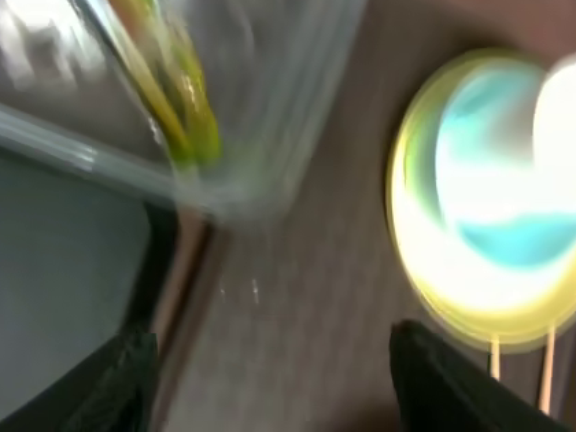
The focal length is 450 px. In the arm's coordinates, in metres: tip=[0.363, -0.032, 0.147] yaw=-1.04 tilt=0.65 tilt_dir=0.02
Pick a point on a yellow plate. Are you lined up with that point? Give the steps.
Yellow plate: at (549, 292)
Where the gripper would land if lowered straight down: (169, 275)
Offset right in the image ≈ 0.265 m
Offset up in the image ≈ -0.017 m
Image right, in the arm's axes = (cos(yaw), sin(yaw)) = (cos(-1.04), sin(-1.04)) = (0.506, -0.862)
Image up, in the arm's axes = (-sin(yaw), cos(yaw)) = (0.862, 0.506)
Move = offset right × image right + offset up × image up = 0.265 × (0.506, -0.862) + (-0.017) × (0.862, 0.506) = (0.119, -0.237) m
New position = tip + move = (0.363, -0.032) + (0.119, -0.237) = (0.482, -0.269) m
Length of the move = √(0.119² + (-0.237)²) = 0.265 m
Lined up (within 0.02 m)? 0.265 ≥ 0.02, so no
